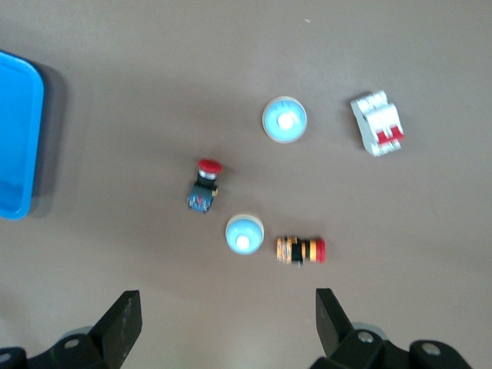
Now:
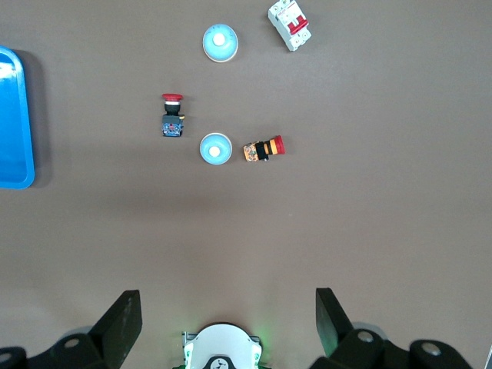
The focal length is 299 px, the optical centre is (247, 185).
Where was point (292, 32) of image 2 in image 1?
[380, 142]
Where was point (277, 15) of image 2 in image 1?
[365, 114]
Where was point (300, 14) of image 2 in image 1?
[396, 125]
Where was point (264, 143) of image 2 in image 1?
[303, 242]
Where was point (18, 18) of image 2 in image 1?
[53, 30]
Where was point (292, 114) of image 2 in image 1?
[344, 219]
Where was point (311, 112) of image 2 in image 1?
[368, 222]
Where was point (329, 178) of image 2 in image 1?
[365, 296]
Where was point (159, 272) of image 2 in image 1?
[144, 338]
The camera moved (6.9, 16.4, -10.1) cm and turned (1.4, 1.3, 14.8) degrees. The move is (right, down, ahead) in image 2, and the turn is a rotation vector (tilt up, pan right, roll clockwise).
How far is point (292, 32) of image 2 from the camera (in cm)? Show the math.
In image 1: (380, 142)
Lens distortion: small
Corrected for the turn = (380, 142) rotated by (-1.4, -1.3, -14.8) degrees = (357, 119)
Parallax in y = 119 − 32 = 87 px
Pixels from centre = 119 − 185 = -66 px
Depth = (focal length × move down − pixels from centre × move ahead) ÷ parallax = (299 × 16.4 − (-66) × (-10.1)) ÷ 87 = (4903.6 − 666.6) ÷ 87 = 4237 ÷ 87 = 48.7 cm
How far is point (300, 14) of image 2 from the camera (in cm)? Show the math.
In image 1: (396, 125)
Lens distortion: small
Corrected for the turn = (396, 125) rotated by (-1.4, -1.3, -14.8) degrees = (368, 99)
Parallax in y = 99 − 14 = 85 px
Pixels from centre = 99 − 185 = -86 px
Depth = (focal length × move down − pixels from centre × move ahead) ÷ parallax = (299 × 16.4 − (-86) × (-10.1)) ÷ 85 = (4903.6 − 868.6) ÷ 85 = 4035 ÷ 85 = 47.5 cm
